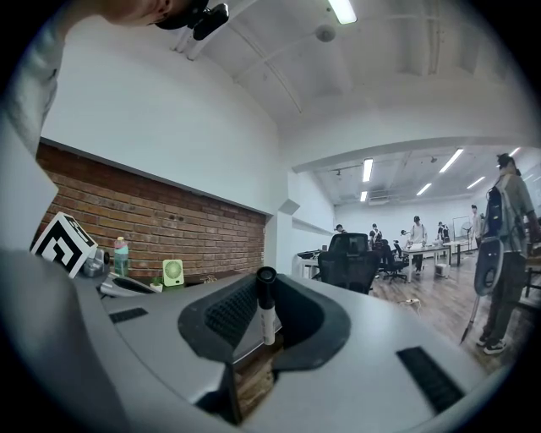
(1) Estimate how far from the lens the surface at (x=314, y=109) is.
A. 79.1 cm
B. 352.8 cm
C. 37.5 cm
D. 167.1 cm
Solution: D
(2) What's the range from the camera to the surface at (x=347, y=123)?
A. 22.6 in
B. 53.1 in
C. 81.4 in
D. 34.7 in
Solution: B
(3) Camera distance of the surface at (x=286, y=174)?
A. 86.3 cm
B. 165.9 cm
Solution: B
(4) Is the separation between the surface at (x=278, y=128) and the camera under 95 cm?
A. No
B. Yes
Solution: A
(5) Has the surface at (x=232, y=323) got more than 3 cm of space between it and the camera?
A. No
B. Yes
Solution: B
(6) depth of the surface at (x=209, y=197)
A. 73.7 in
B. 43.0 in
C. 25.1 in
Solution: B
